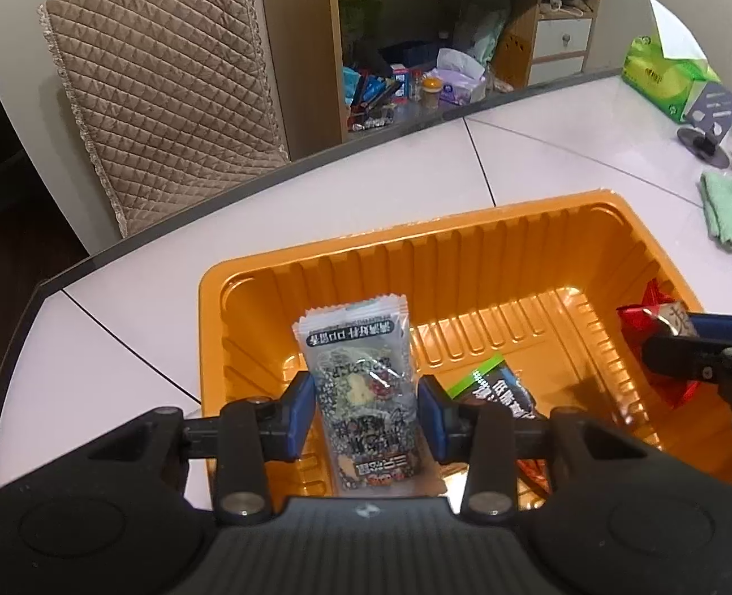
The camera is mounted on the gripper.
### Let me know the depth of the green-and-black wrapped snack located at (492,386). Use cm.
22.1 centimetres

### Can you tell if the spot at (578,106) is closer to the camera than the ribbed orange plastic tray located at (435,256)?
No

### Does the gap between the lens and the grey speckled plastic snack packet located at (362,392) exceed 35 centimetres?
No

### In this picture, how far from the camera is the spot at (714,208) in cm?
31.7 centimetres

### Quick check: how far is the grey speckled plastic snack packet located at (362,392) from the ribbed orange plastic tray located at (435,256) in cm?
11.5 centimetres

